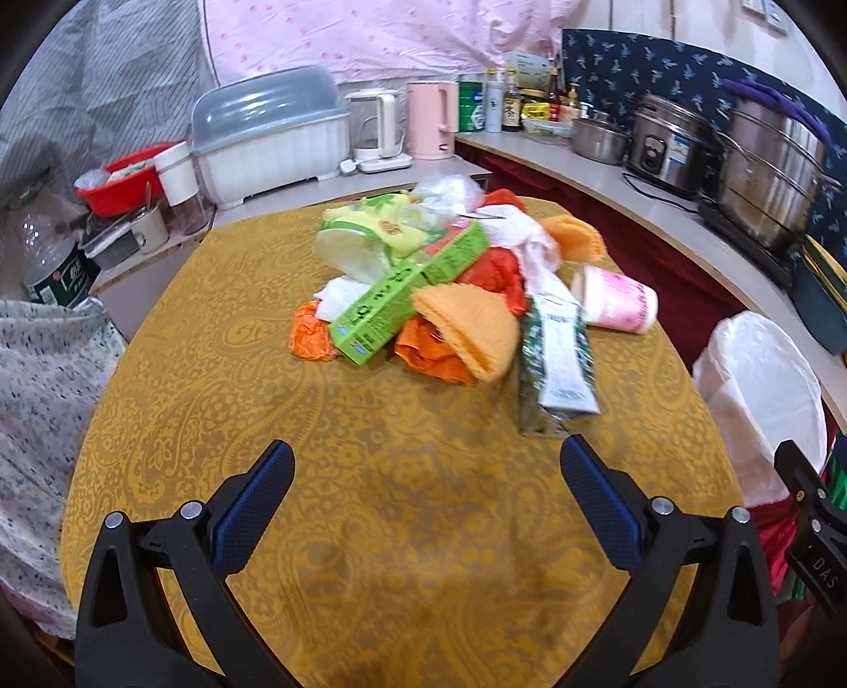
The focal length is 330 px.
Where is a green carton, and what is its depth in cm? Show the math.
Position in the image: (384, 309)
Opposite edges: (340, 351), (478, 223)
Span in the image = √((478 - 340)² + (351 - 223)²) = 188 px
Actual span ≈ 14.5 cm
Depth = focal length × actual span / span in the image = 330 × 14.5 / 188 = 25.5 cm
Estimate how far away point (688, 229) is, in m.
0.459
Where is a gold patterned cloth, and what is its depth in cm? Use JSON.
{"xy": [427, 548], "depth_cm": 17.7}
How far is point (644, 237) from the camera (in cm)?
52.0
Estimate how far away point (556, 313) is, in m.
0.260
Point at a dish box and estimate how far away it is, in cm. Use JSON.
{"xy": [266, 132], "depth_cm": 54.2}
